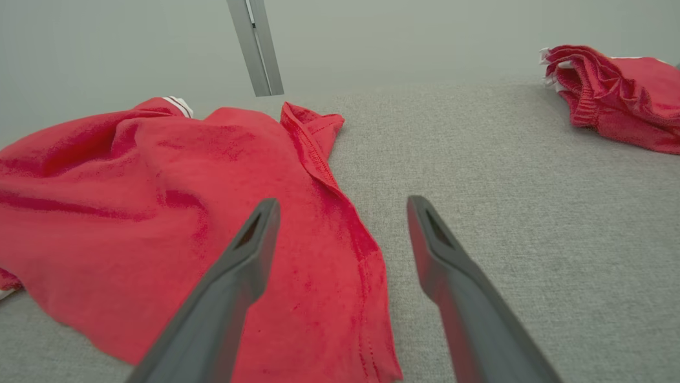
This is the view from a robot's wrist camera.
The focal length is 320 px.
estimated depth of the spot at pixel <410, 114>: 34.1 centimeters
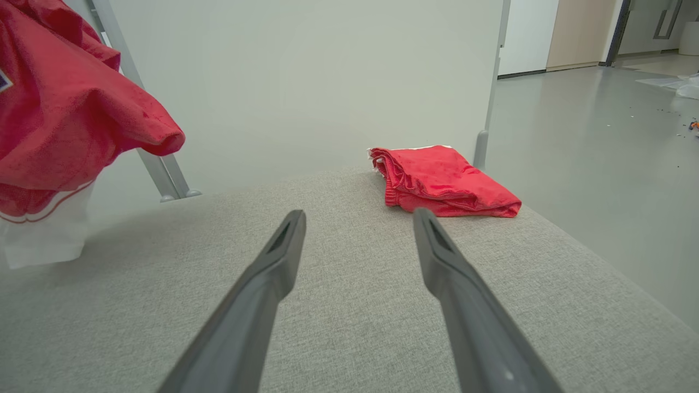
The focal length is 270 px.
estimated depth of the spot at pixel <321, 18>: 63.7 centimeters
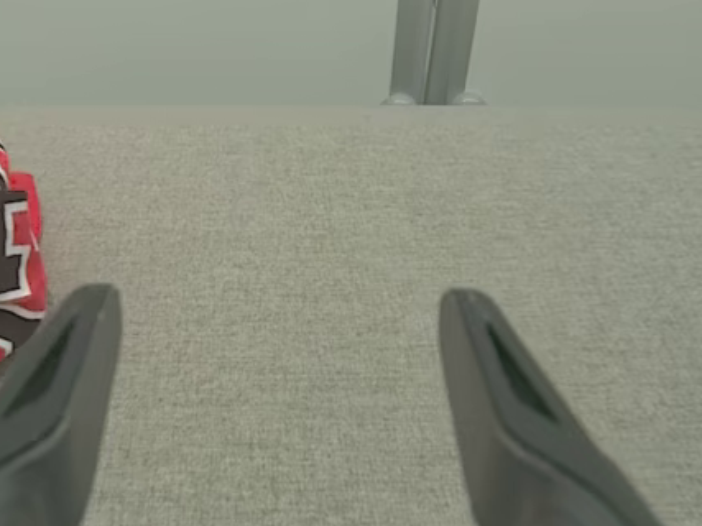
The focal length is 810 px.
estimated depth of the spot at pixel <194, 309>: 27.4 centimeters
